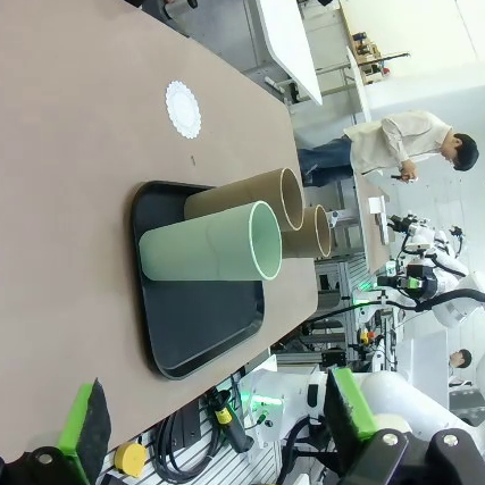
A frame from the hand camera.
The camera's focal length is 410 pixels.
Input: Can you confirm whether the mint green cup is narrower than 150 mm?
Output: Yep.
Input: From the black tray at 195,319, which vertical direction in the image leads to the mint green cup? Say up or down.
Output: Up.
